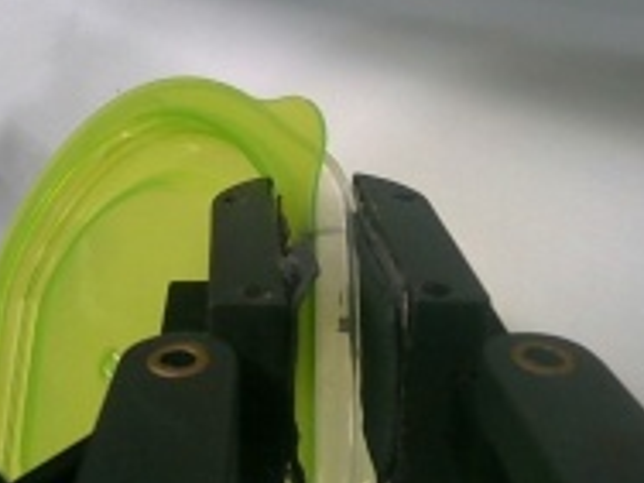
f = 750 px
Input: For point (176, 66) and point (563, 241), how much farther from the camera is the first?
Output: 125 mm.
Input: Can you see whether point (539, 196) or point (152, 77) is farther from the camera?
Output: Point (152, 77).
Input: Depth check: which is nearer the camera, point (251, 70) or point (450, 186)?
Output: Point (450, 186).
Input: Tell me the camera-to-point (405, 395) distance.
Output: 81 mm.
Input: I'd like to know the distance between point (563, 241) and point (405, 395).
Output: 77 mm.
